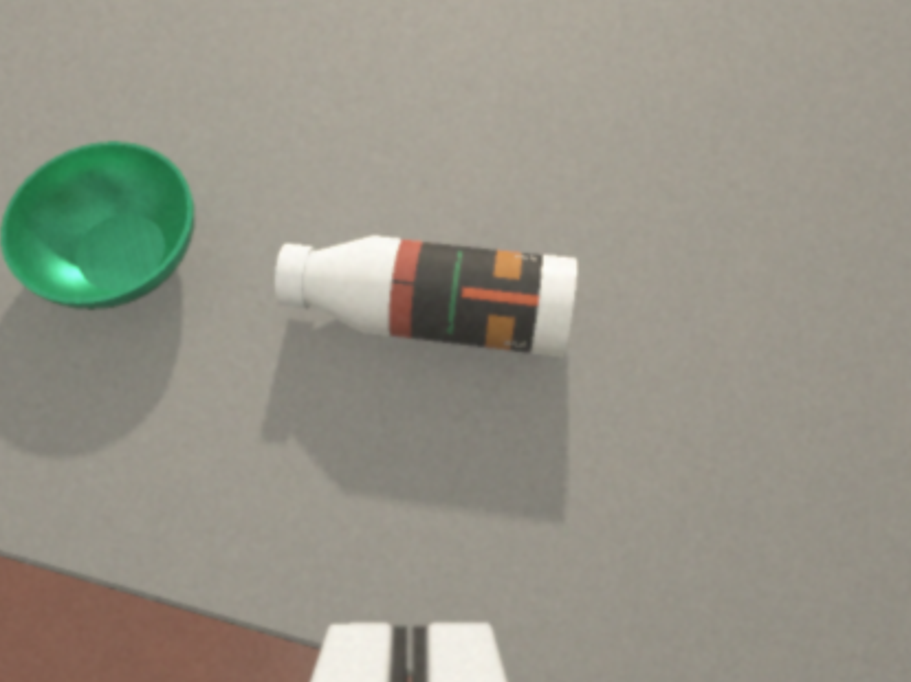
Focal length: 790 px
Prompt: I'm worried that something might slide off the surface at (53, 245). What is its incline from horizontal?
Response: 42°

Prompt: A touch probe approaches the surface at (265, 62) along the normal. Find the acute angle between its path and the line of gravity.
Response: 0°

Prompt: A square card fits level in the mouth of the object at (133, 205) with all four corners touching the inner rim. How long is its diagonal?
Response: 9 centimetres

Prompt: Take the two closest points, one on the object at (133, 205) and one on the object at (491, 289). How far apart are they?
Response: 5 centimetres

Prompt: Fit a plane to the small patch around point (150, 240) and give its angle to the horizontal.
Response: 1°

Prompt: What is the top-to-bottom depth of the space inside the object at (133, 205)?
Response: 3 centimetres

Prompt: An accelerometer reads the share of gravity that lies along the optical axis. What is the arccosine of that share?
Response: 25°

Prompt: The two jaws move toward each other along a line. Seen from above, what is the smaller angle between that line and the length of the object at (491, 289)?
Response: 9°

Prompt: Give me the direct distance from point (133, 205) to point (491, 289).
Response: 21 centimetres

